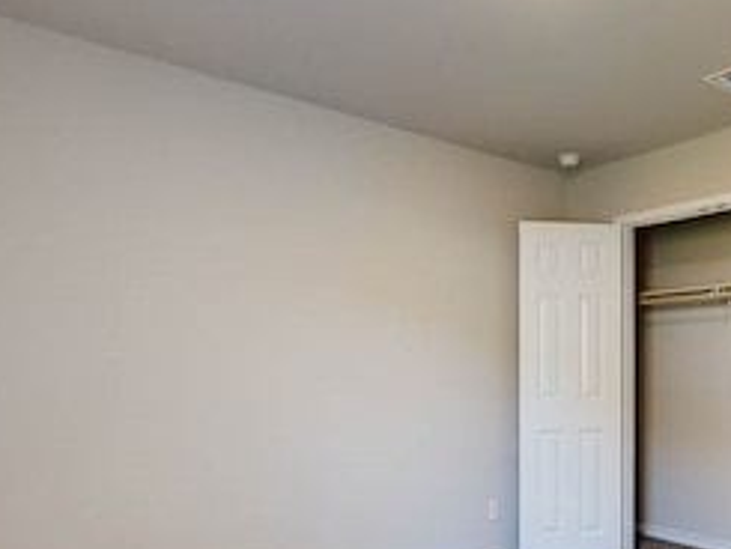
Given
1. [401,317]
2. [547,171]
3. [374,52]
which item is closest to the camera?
[374,52]

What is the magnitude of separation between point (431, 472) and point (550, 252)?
1.45 m

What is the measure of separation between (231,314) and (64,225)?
0.71 meters

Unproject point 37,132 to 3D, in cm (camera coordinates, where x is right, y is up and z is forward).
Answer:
(-115, 49, 318)

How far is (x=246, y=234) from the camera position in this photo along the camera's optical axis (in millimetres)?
3570

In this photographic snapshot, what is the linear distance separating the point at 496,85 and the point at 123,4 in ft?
4.77

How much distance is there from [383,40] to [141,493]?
2.04 meters

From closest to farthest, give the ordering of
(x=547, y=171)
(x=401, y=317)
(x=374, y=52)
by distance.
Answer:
(x=374, y=52), (x=401, y=317), (x=547, y=171)

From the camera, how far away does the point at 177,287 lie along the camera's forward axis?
3.39m

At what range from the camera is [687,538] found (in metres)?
4.29

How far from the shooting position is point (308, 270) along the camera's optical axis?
3717 mm

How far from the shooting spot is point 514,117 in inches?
149

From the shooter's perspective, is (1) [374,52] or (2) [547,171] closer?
(1) [374,52]

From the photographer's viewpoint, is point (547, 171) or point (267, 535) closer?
point (267, 535)

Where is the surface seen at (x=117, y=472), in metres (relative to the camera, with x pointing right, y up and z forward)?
(-0.93, -0.80, 3.17)

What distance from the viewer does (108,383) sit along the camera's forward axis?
10.5ft

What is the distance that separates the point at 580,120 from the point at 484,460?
6.36ft

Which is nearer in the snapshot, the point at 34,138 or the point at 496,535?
the point at 34,138

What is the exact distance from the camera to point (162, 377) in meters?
3.31

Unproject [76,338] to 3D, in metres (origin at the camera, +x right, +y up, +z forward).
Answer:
(-1.05, -0.27, 3.16)

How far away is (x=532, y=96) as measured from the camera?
11.5 ft

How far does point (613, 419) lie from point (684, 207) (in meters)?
1.28

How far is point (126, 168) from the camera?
10.9 ft
